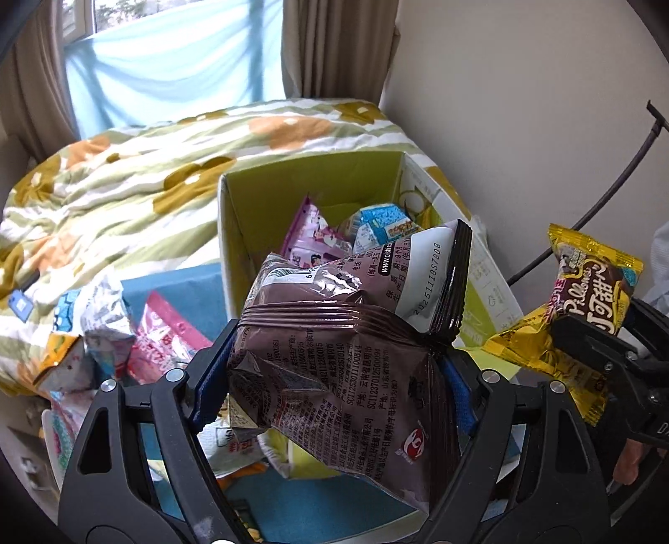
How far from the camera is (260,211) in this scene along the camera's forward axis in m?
0.298

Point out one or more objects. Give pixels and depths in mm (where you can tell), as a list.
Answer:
- table (318, 515)
- green box (268, 209): 301 mm

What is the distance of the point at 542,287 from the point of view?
1.851ft

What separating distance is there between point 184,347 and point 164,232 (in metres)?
0.448

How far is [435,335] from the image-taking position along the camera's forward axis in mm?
75

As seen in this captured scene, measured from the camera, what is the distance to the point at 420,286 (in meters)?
0.076

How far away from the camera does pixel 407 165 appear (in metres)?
0.307

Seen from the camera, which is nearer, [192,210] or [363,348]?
[363,348]

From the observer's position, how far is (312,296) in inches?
3.04

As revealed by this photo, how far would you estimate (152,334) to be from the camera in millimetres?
212

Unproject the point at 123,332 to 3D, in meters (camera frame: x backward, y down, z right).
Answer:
(-0.193, 0.078, -0.220)

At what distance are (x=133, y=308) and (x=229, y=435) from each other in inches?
9.59

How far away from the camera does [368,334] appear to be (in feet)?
0.218

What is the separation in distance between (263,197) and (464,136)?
797 mm

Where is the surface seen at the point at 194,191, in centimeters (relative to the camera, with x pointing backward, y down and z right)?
(-61.4, -17.9, -38.0)

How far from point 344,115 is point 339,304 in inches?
41.18

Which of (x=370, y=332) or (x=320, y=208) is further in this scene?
(x=320, y=208)

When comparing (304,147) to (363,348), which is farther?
(304,147)
